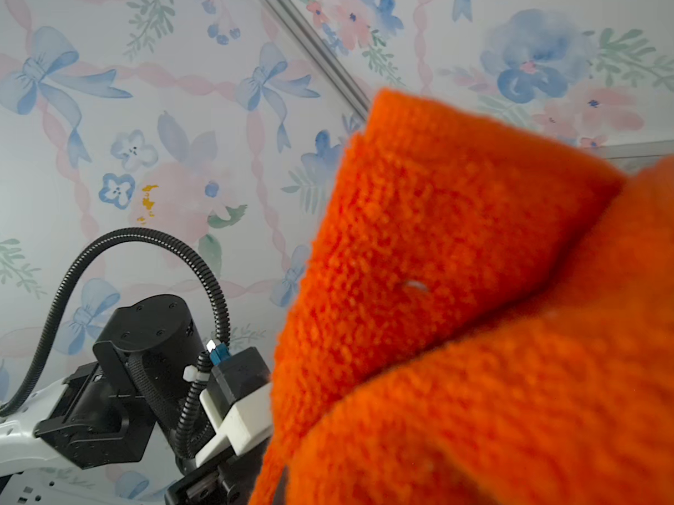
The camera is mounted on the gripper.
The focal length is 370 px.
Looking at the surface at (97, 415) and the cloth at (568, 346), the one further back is the surface at (97, 415).
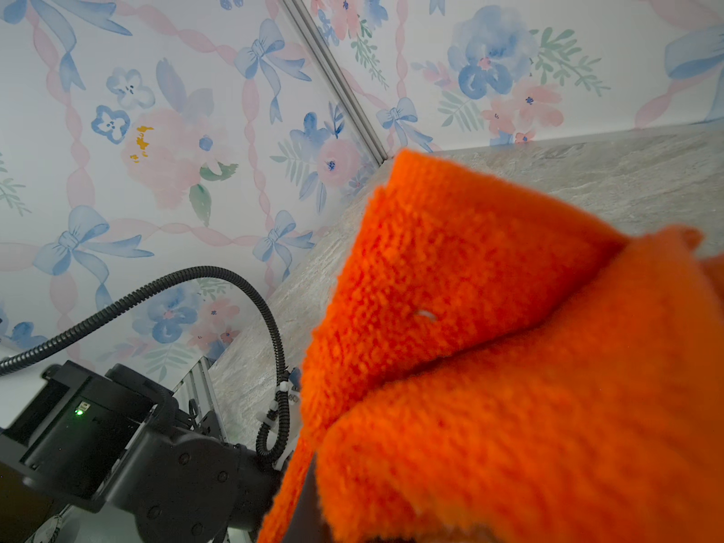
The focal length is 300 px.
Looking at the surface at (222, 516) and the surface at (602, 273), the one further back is the surface at (222, 516).
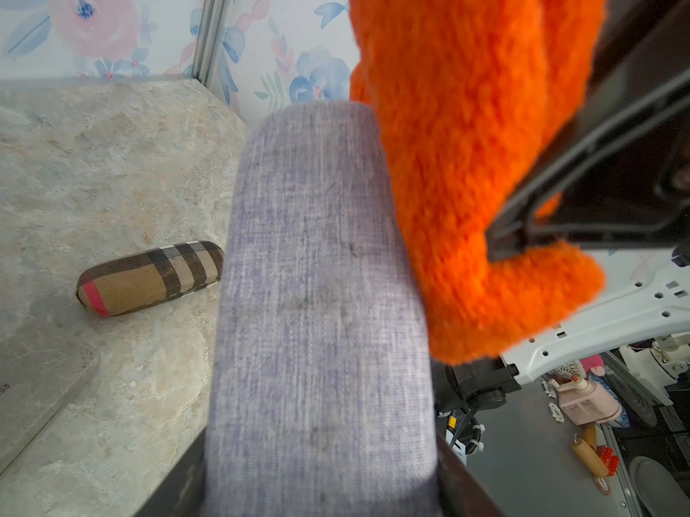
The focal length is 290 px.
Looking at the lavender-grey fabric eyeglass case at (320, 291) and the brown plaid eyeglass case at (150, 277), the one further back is the brown plaid eyeglass case.
